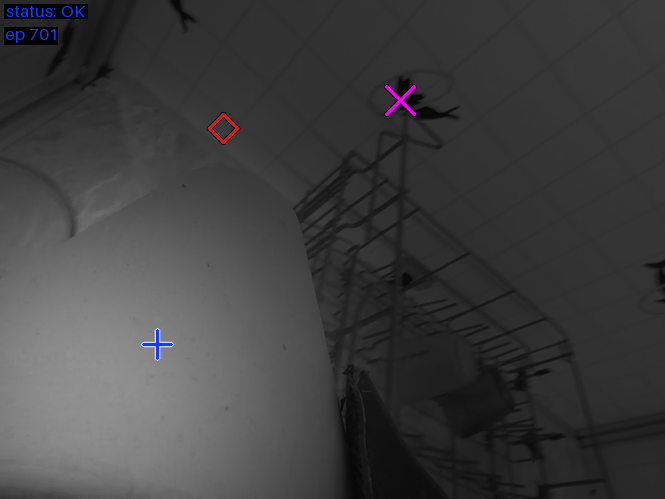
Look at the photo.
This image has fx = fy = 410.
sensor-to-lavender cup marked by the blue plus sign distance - 7.3 cm
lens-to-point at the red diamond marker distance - 58.6 cm
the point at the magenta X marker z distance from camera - 51.5 cm
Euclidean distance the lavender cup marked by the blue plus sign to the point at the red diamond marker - 56.2 cm
